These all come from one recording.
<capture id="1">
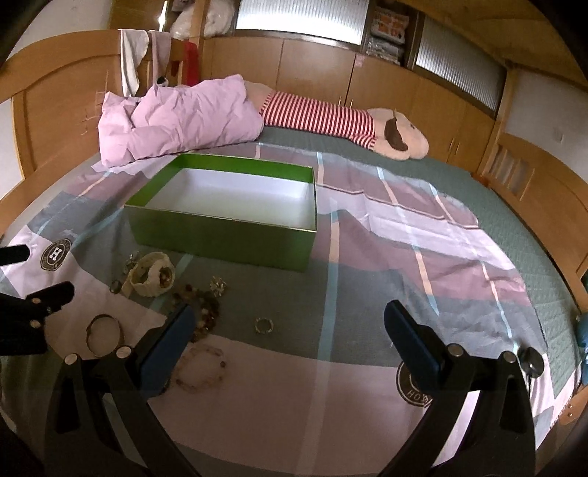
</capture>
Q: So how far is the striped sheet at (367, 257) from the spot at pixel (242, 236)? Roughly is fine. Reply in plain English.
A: It comes to 8in.
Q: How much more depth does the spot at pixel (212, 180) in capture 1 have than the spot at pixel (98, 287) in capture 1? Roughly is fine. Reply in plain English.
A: The spot at pixel (212, 180) in capture 1 sits 8in further back.
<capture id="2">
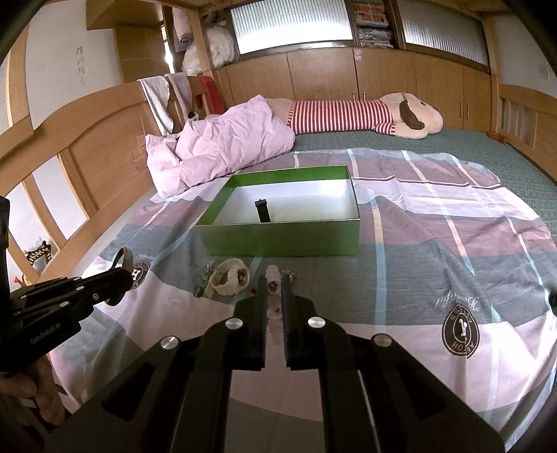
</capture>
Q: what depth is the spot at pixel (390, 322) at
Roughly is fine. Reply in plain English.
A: It's about 9in away.
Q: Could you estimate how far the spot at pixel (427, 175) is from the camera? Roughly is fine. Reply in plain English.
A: About 19in from the camera.
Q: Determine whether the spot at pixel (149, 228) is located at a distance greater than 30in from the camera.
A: no
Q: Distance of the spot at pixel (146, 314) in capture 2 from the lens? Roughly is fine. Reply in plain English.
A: It's about 12in away.
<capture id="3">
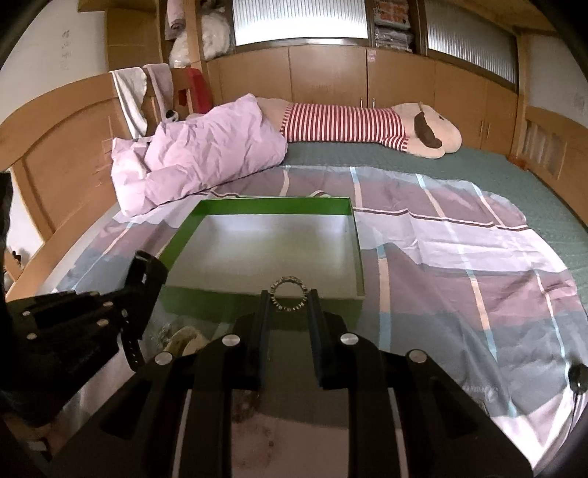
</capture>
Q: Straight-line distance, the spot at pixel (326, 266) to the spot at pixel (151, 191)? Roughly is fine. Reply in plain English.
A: Somewhere around 19in.
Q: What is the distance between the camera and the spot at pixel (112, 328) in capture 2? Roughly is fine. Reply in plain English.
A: 11in or so.
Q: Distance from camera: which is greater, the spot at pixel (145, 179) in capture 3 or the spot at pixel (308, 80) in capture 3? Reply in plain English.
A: The spot at pixel (308, 80) in capture 3 is further away.
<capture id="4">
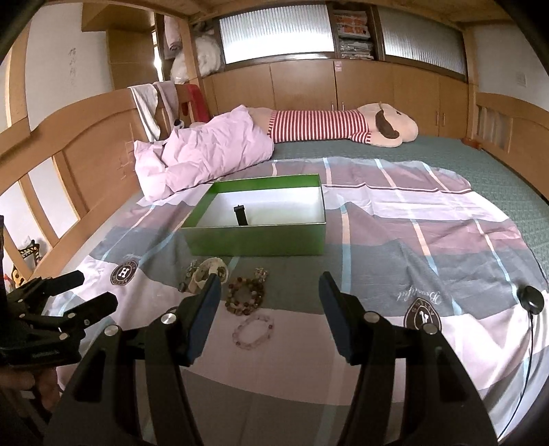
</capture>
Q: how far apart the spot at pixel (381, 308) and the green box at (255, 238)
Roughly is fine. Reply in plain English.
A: Approximately 9in.
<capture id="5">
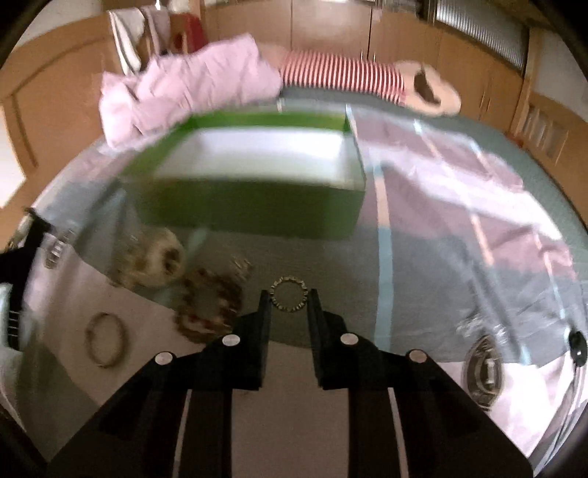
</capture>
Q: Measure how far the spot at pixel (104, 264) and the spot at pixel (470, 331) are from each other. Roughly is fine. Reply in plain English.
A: I'd say 17in.
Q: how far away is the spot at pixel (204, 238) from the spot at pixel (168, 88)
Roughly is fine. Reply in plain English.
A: Around 20in, point to point.
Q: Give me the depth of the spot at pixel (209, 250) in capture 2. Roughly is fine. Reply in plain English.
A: I'd say 15in.
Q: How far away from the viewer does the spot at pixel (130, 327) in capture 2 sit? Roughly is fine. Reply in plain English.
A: It's 11in away.
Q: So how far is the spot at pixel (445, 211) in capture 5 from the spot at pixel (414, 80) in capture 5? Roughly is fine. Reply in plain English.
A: My estimate is 29in.
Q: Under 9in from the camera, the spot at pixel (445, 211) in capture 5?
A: no
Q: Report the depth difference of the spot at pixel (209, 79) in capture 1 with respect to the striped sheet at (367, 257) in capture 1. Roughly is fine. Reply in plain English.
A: Looks like 25in.
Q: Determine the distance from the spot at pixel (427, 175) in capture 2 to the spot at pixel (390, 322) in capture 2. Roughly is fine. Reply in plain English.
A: 19in or so.
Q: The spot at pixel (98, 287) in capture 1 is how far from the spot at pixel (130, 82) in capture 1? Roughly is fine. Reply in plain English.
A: About 29in apart.
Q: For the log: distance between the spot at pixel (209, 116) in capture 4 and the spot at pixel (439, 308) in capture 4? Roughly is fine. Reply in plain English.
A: 57in
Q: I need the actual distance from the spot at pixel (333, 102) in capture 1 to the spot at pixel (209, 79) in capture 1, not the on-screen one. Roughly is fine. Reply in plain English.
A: That's roughly 28in.
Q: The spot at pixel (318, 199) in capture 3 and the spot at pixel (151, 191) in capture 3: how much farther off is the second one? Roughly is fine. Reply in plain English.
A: 5in, approximately.
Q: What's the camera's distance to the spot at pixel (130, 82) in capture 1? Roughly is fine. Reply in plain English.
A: Roughly 19in from the viewpoint.
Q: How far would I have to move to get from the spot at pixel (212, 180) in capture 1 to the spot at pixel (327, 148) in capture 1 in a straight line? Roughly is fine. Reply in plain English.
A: Roughly 20in in a straight line.
